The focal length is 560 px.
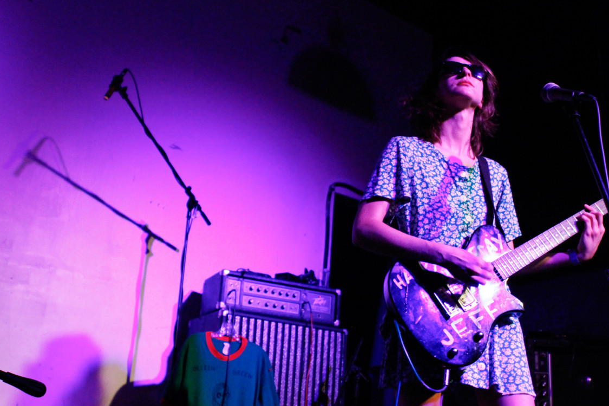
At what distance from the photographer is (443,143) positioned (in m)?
2.15

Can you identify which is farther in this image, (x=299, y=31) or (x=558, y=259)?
(x=299, y=31)

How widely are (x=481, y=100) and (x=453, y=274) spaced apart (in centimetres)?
89

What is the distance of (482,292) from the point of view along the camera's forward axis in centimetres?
174

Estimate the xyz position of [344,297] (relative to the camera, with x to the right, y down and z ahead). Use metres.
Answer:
(0.30, 0.71, 4.21)

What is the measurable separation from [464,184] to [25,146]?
100 inches

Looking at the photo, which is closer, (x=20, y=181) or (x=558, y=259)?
(x=558, y=259)

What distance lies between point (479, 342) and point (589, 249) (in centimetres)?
63

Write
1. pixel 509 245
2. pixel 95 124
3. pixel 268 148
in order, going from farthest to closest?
pixel 268 148 > pixel 95 124 > pixel 509 245

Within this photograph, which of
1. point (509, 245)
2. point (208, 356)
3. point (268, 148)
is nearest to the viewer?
point (509, 245)

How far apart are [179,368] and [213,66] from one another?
2.24 m

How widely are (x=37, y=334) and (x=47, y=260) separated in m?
0.41

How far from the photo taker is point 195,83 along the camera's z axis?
400 centimetres

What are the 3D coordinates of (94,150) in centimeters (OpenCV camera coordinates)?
(-129, -32, 351)

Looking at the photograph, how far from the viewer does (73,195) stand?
3.37 metres

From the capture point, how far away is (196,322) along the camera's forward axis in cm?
333

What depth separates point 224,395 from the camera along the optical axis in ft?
8.88

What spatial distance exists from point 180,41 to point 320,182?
4.76ft

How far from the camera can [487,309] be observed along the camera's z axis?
1712 mm

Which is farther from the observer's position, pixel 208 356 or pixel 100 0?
pixel 100 0

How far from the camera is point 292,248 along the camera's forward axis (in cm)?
409

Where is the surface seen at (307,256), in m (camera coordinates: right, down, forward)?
(0.02, 0.39, 4.13)

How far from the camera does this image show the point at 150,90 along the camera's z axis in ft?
12.5
